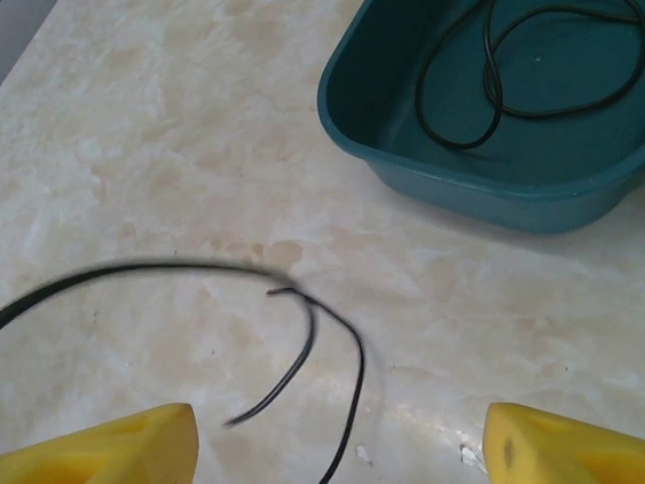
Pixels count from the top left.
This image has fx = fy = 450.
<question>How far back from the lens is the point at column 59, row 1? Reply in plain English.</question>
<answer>The point at column 59, row 1 sits about 24.3 inches away.</answer>
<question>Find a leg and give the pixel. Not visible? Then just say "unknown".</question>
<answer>unknown</answer>
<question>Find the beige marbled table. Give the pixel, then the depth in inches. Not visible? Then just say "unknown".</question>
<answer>column 179, row 126, 15.4 inches</answer>
